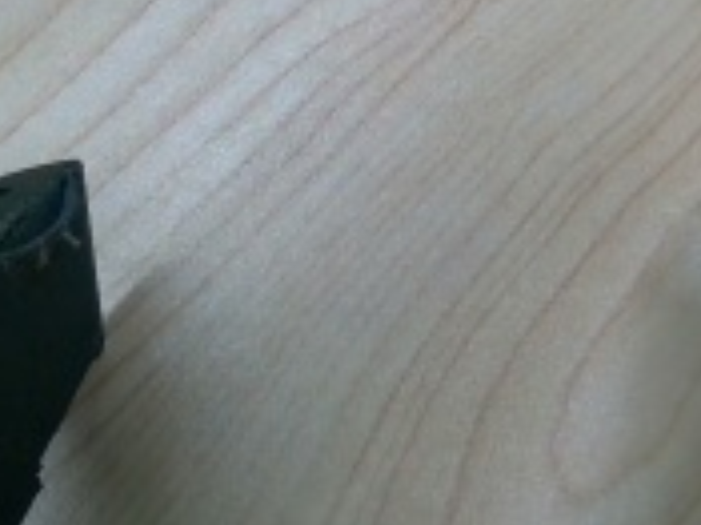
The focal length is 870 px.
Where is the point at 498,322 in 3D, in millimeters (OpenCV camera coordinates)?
(17, 7, 102)

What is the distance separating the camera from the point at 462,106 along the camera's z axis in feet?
0.374

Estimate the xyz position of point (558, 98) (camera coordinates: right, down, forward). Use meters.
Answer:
(0.028, -0.022, 0.114)

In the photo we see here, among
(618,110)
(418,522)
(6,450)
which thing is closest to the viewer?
(6,450)

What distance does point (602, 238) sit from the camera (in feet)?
0.349

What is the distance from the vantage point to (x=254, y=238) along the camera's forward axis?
10.6 cm

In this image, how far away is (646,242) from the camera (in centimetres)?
10.6

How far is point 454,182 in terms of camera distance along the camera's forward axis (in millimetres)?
109

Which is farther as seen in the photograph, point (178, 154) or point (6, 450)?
point (178, 154)

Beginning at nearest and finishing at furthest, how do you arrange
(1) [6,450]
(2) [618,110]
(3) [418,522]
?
(1) [6,450] < (3) [418,522] < (2) [618,110]

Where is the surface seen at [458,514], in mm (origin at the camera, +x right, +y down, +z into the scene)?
(12, 27, 94)

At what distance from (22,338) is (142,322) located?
0.028 meters

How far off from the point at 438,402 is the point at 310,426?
0.015 meters

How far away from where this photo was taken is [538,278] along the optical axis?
10.4 cm

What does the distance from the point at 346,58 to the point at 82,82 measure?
0.116 feet

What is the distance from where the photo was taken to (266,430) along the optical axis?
0.097 metres

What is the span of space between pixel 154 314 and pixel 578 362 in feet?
0.163

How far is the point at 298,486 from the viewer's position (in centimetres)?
9.5

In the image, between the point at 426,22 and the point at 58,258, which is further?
the point at 426,22

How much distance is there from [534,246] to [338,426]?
3.2cm

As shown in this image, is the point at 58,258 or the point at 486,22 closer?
the point at 58,258

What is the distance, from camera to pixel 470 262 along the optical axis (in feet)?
0.345
